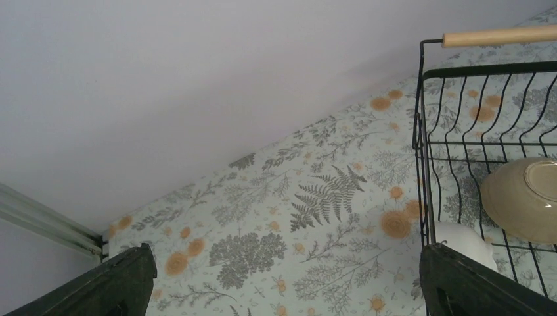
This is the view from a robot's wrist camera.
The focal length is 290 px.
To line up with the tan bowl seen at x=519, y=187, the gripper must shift right.
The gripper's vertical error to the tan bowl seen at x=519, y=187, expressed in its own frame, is 11cm down.
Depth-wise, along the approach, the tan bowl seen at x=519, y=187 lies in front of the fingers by 23cm.
